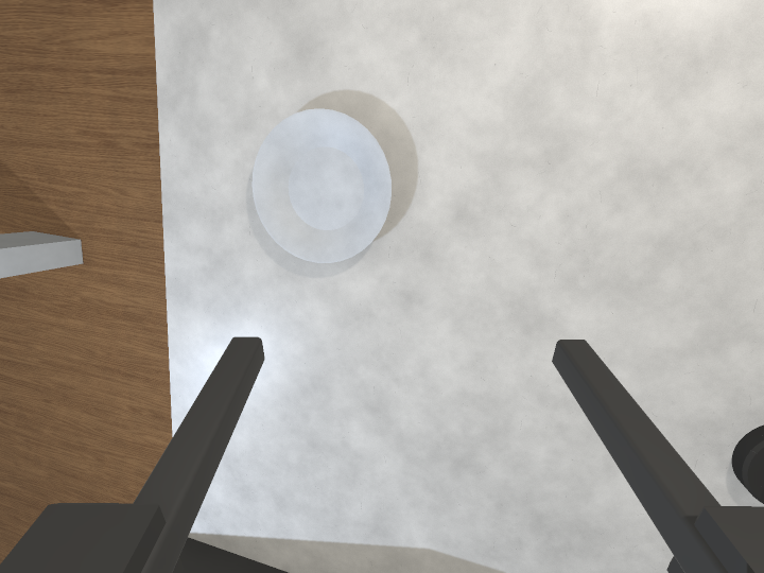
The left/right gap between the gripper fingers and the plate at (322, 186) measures 7.6 centimetres to the left.
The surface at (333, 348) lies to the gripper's left.
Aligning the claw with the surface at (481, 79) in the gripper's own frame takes 8.8 centimetres to the right and 8.7 centimetres up.
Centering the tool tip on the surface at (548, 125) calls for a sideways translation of 15.0 centimetres to the right.
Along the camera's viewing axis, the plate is 43.6 centimetres out.
